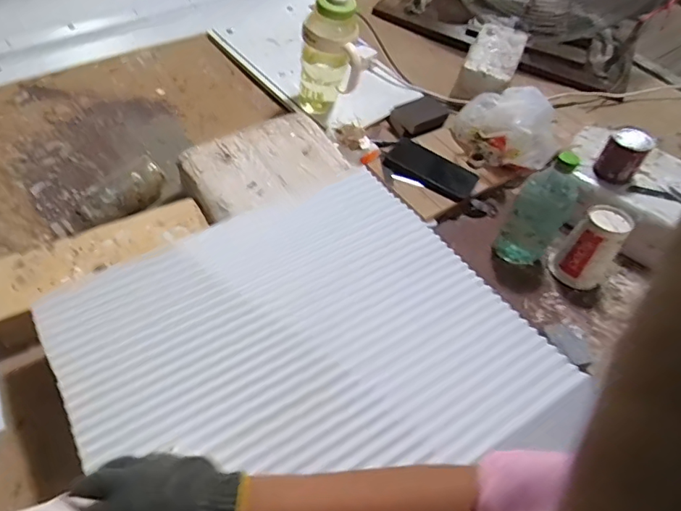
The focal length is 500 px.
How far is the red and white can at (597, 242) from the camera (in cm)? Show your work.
Opposite edges: (622, 210), (564, 285)
Actual size across the view ≈ 15.3 cm
Size in pixels = √((622 - 564)² + (285 - 210)²) = 95 px
Distance = focal length × actual size / size in pixels = 500 × 15.3 / 95 = 80.5 cm
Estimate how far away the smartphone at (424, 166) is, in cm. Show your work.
Opposite edges: (386, 152), (470, 194)
Actual size across the view ≈ 18.0 cm
Size in pixels = √((470 - 386)² + (194 - 152)²) = 94 px
Distance = focal length × actual size / size in pixels = 500 × 18.0 / 94 = 95.7 cm
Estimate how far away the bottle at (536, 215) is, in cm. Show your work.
Opposite edges: (576, 154), (504, 261)
Actual size across the view ≈ 20.7 cm
Size in pixels = √((576 - 504)² + (261 - 154)²) = 129 px
Distance = focal length × actual size / size in pixels = 500 × 20.7 / 129 = 80.2 cm
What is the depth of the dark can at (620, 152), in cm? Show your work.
Opposite edges: (641, 130), (603, 180)
Actual size across the view ≈ 10.6 cm
Size in pixels = √((641 - 603)² + (180 - 130)²) = 63 px
Distance = focal length × actual size / size in pixels = 500 × 10.6 / 63 = 84.1 cm
